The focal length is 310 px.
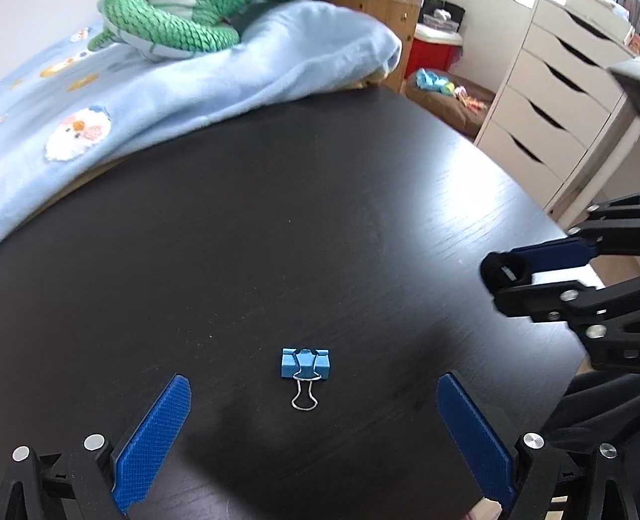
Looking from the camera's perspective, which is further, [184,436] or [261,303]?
[261,303]

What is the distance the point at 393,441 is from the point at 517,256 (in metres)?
0.129

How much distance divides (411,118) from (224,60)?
229 millimetres

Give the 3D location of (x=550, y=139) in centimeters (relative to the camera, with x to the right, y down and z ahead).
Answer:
(69.7, -38.9, 68.4)

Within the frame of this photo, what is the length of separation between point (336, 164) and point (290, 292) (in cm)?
13.1

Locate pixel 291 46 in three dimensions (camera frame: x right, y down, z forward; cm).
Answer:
(-3.4, -27.7, 32.3)

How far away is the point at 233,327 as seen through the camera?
171 millimetres

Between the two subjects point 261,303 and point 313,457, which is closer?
point 313,457

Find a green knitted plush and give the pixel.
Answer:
(181,10)

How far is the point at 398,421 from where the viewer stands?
0.147 m

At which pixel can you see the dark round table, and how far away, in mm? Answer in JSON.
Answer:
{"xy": [286, 215], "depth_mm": 222}

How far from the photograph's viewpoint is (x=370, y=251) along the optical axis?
20.9cm

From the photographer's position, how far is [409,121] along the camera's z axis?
1.055 feet

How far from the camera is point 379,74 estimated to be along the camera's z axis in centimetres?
35.0

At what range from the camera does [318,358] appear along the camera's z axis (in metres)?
0.158

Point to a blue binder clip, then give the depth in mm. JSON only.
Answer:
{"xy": [305, 364], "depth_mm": 152}

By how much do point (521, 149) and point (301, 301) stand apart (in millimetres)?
991

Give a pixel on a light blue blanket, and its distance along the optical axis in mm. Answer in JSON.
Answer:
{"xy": [136, 104], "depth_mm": 245}

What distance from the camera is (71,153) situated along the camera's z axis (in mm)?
219

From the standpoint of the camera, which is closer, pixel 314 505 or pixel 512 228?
pixel 314 505

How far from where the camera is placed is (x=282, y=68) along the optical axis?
1.011ft
